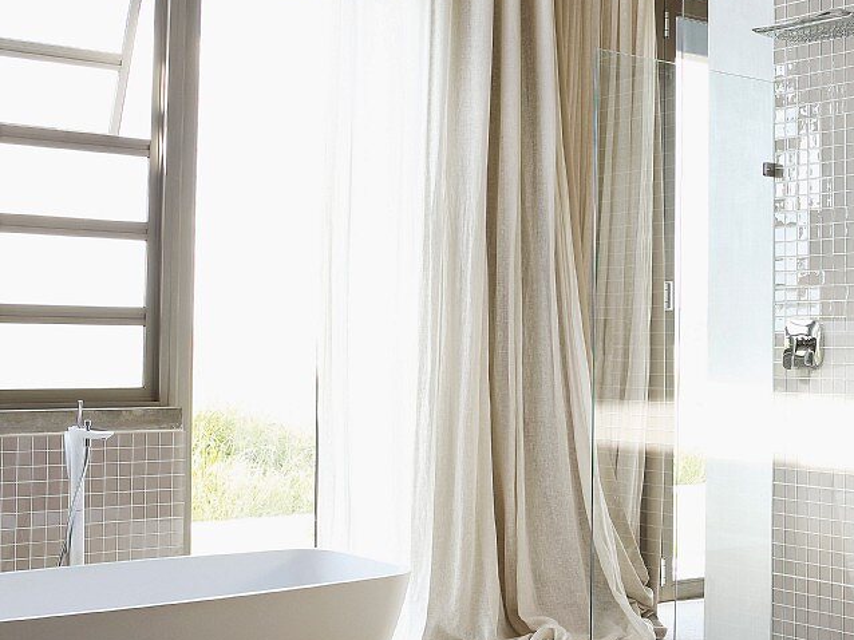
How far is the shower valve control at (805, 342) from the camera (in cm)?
317.8
